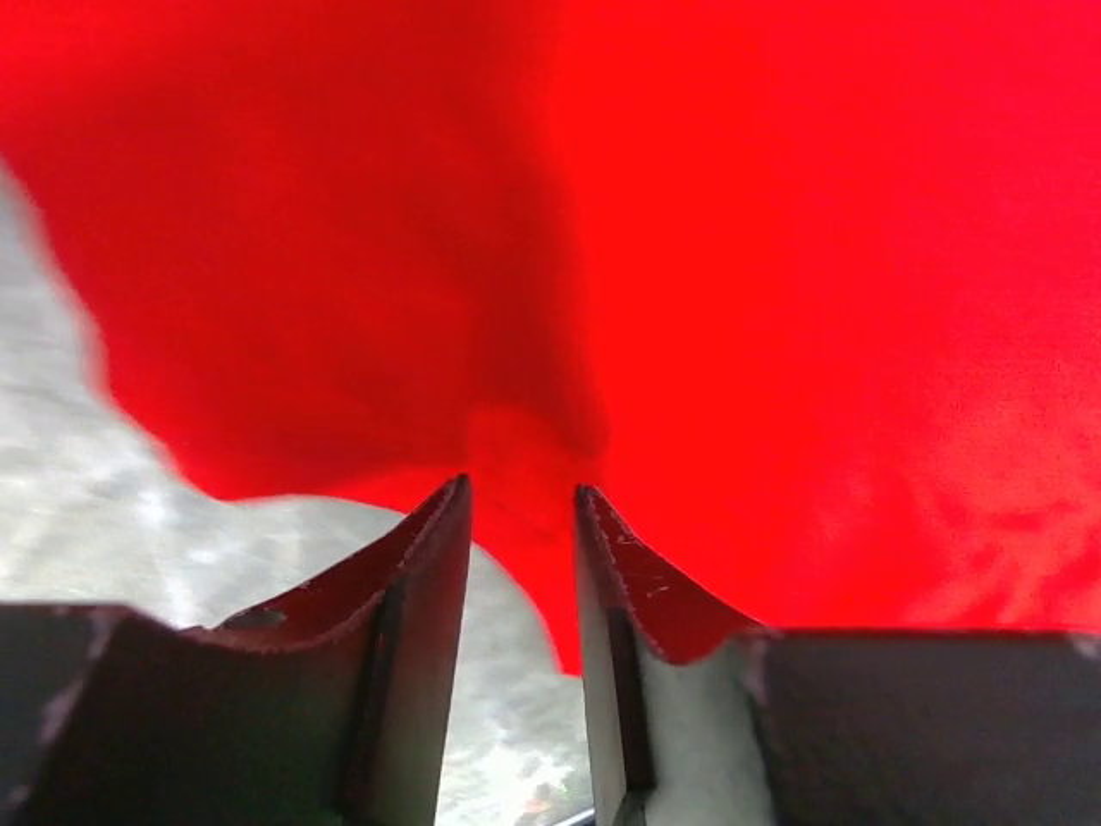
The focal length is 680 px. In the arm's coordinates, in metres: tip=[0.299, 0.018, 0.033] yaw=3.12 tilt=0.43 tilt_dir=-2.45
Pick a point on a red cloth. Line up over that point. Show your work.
Red cloth: at (740, 265)
Where the gripper would land: (492, 433)
Offset right in the image ≈ 0.064 m
Offset up in the image ≈ 0.036 m
Image right, in the arm's axes = (cos(yaw), sin(yaw)) = (cos(3.12), sin(3.12)) = (-1.000, 0.022)
Image up, in the arm's axes = (-sin(yaw), cos(yaw)) = (-0.022, -1.000)
Move = offset right * image right + offset up * image up = 0.064 * (-1.000, 0.022) + 0.036 * (-0.022, -1.000) = (-0.065, -0.035) m
Target = tip + move = (0.299, 0.018) + (-0.065, -0.035) = (0.234, -0.017) m
Distance to move = sqrt((-0.065)^2 + (-0.035)^2) = 0.074 m
Lined up already (within 0.02 m)? 0.074 >= 0.02, so no
